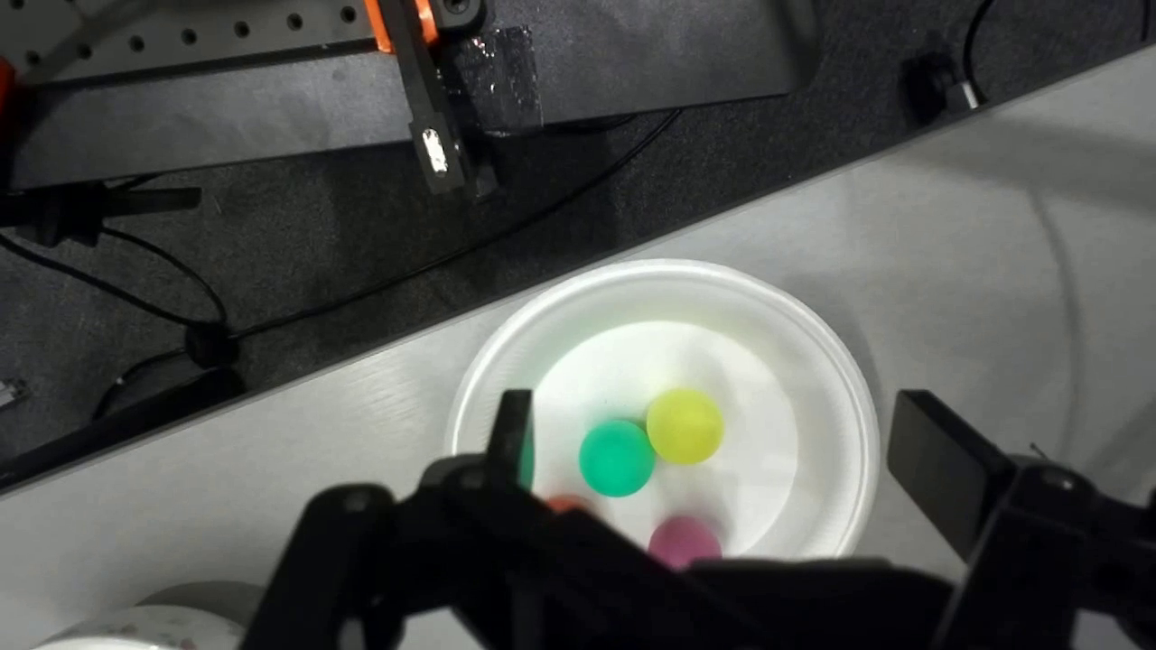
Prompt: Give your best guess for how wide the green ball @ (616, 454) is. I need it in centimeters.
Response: around 3.9cm

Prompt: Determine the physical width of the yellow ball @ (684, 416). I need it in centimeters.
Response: around 3.9cm

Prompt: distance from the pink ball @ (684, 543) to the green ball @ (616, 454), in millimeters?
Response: around 59mm

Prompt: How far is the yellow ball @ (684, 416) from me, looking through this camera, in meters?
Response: around 0.334m

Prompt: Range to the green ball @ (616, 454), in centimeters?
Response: around 33.9cm

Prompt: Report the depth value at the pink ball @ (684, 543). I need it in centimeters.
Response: around 34.3cm

